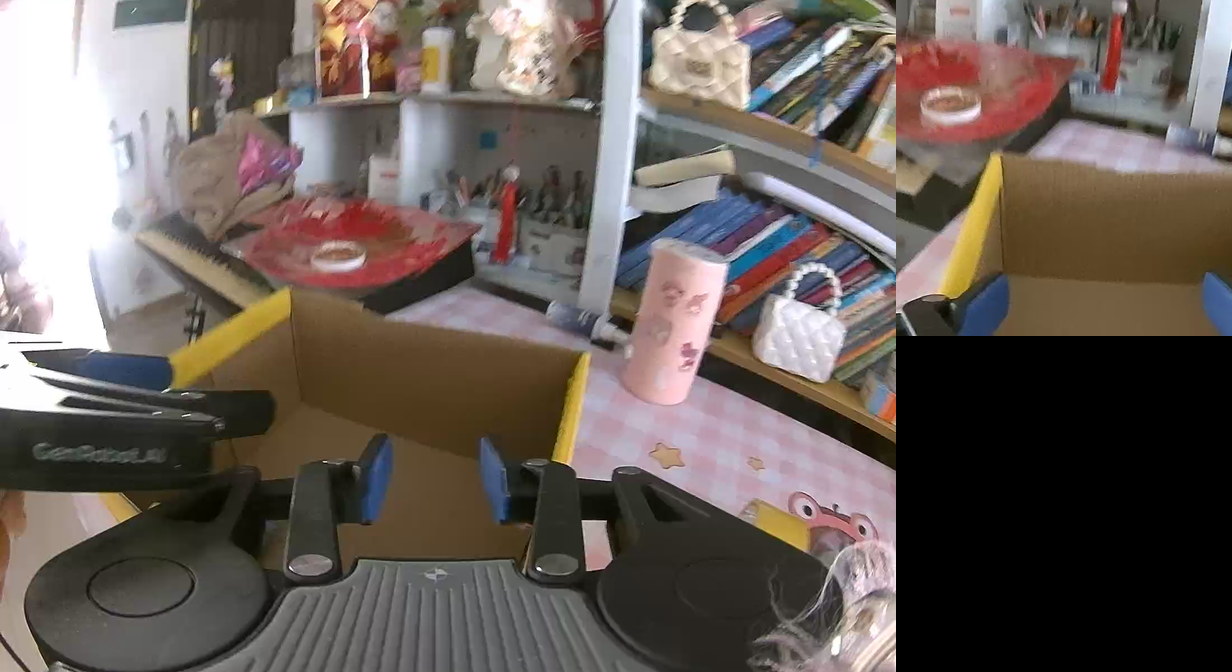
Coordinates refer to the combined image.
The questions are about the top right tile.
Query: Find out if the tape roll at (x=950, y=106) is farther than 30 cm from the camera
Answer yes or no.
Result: Yes
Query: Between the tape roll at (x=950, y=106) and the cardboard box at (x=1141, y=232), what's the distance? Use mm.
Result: About 322 mm
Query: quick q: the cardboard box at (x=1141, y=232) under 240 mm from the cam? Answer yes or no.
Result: No
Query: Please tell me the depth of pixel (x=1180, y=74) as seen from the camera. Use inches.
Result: About 30.1 in
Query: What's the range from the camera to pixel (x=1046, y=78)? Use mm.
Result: About 613 mm
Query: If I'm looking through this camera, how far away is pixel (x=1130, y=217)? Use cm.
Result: About 32.0 cm
